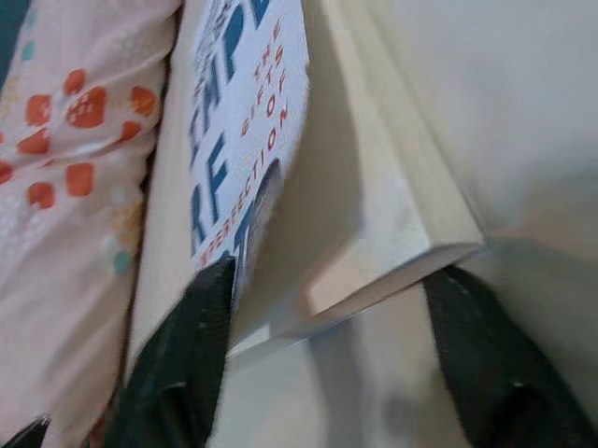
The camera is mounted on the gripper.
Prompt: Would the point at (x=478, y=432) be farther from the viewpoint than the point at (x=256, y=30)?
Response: no

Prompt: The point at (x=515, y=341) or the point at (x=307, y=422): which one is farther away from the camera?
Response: the point at (x=307, y=422)

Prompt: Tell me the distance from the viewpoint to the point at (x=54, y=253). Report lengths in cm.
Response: 39.3 centimeters

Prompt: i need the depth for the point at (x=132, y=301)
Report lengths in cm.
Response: 44.5 centimeters

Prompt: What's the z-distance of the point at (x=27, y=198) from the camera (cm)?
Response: 40.3 centimeters

